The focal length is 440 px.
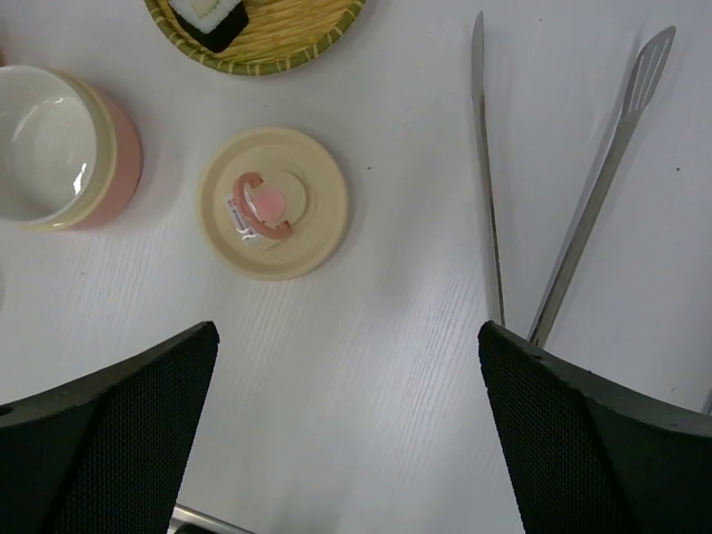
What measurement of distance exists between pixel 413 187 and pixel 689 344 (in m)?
0.243

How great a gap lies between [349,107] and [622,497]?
0.313 meters

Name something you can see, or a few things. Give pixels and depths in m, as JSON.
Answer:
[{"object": "pink bowl", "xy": [56, 145], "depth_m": 0.340}]

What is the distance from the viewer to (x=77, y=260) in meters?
0.353

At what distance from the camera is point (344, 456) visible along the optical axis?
35.0 centimetres

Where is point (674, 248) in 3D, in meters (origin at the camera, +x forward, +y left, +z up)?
(0.326, -0.241, 0.017)

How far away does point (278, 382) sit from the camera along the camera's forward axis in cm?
35.0

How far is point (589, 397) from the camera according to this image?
0.277 ft

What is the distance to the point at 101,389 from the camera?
0.087 meters

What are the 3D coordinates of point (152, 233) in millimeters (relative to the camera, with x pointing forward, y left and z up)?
(348, 163, 30)

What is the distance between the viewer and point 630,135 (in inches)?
12.71

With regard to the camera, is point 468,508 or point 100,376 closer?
point 100,376

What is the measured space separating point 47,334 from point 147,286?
0.317ft

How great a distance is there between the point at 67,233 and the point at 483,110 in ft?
1.131

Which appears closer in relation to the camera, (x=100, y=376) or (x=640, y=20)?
(x=100, y=376)

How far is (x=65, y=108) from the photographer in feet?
1.128

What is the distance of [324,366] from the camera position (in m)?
0.347

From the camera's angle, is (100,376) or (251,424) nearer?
(100,376)
